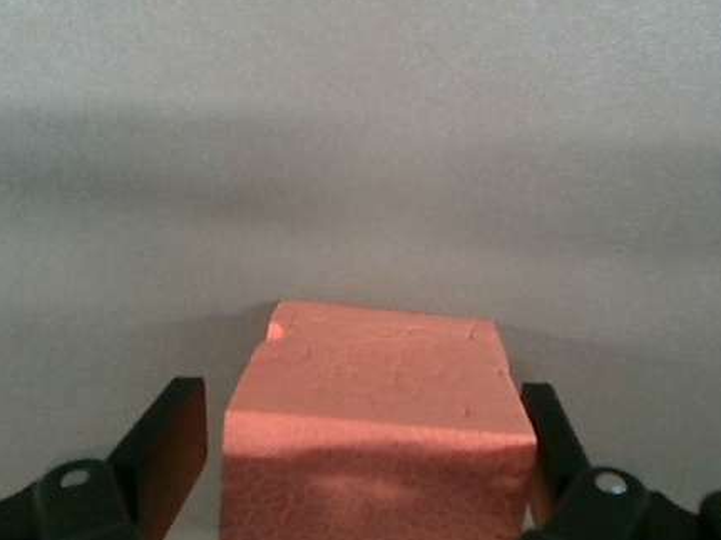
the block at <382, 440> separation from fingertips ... 5cm
